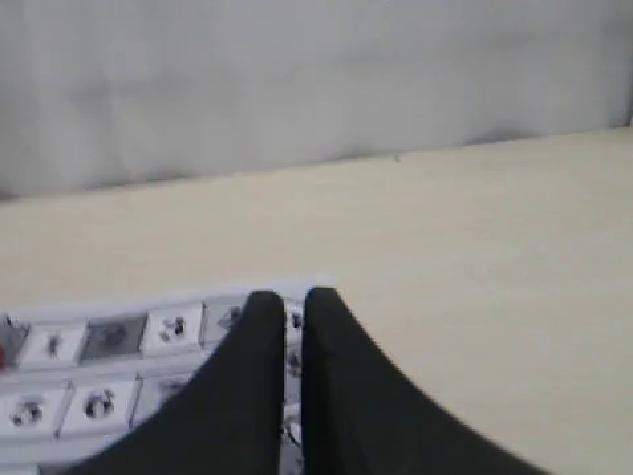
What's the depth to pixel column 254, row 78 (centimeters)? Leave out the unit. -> 68.0
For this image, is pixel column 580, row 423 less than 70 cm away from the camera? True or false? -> True.
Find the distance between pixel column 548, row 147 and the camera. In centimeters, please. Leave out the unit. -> 72.0
